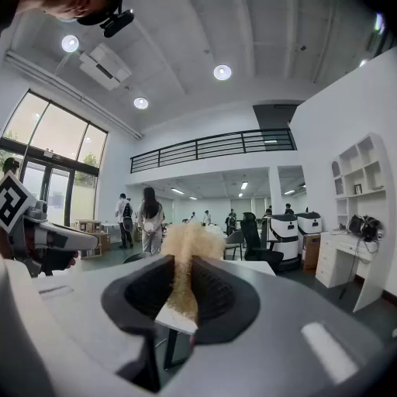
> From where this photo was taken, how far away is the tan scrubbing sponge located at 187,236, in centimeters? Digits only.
11.1
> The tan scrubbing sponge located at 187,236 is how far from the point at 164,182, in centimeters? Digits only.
464.8
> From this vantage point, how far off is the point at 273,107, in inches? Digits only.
131.9
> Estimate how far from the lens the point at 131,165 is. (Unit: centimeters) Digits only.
455.7
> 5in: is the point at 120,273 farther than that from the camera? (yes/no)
no
